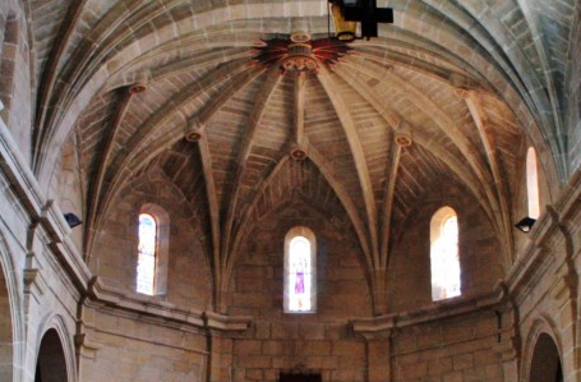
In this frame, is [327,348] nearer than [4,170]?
No

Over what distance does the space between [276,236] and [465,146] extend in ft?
16.0

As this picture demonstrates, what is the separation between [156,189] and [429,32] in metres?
7.31

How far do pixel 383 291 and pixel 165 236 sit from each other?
180 inches

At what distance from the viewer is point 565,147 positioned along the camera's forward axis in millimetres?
17639

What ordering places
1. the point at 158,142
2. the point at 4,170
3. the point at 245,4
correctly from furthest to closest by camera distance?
the point at 158,142
the point at 245,4
the point at 4,170

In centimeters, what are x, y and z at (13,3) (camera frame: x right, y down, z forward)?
(-379, -256, 1638)

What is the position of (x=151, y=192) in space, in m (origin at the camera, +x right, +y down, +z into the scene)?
(-2.77, 0.03, 23.53)

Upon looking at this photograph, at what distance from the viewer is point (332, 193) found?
80.6 ft

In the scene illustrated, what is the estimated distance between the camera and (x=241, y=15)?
18877 millimetres

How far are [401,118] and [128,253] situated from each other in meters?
5.88

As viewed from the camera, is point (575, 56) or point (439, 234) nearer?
point (575, 56)

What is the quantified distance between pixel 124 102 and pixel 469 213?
705cm

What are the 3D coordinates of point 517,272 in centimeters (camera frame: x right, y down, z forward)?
(385, 138, 1986)

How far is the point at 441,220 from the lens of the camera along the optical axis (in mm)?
23789

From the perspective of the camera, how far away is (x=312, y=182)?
2449cm

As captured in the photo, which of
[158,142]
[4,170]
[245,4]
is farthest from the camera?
[158,142]

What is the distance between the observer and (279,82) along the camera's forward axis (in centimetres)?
2214

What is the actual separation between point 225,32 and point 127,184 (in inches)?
184

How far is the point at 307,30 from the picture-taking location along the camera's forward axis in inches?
788

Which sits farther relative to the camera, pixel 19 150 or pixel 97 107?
pixel 97 107

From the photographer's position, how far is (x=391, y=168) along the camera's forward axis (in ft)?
77.5

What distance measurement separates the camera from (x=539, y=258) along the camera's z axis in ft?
61.1
